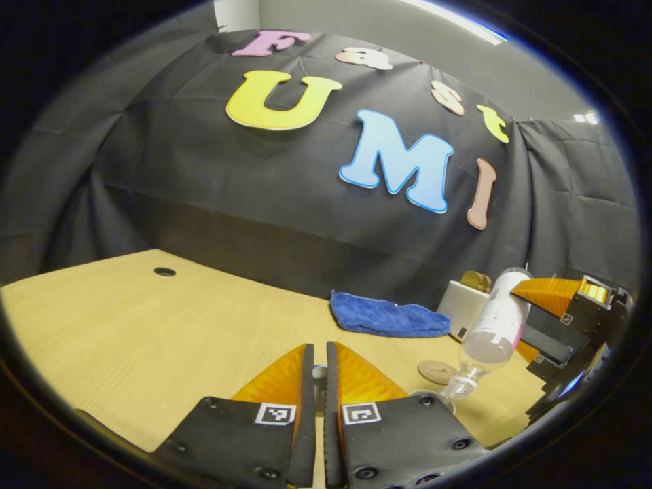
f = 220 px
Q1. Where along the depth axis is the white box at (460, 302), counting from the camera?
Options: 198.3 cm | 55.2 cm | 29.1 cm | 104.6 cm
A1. 55.2 cm

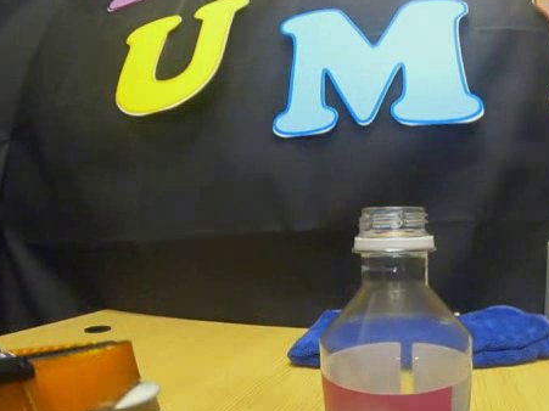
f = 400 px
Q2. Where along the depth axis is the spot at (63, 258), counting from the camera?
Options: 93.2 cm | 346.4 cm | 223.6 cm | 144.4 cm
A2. 93.2 cm

